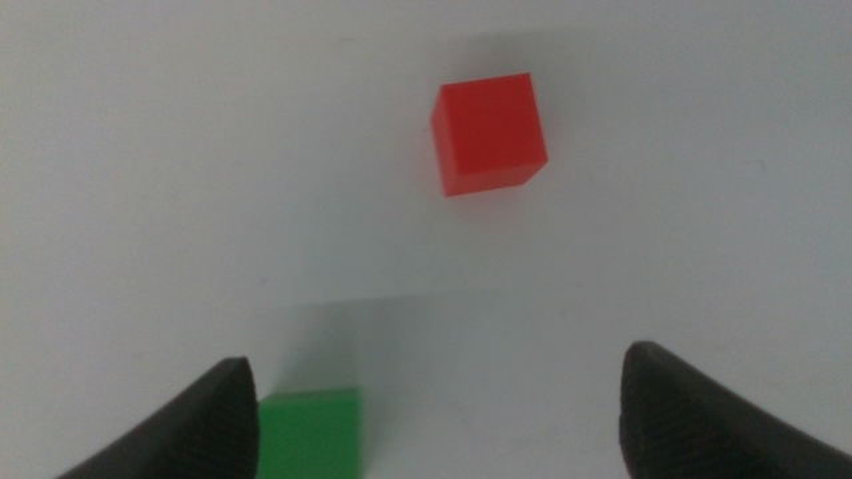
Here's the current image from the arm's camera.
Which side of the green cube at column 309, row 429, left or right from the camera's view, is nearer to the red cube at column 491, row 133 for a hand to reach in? right
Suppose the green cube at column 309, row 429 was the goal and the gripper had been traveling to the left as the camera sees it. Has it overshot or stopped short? stopped short
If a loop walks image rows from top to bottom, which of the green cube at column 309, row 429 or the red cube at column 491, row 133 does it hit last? the green cube
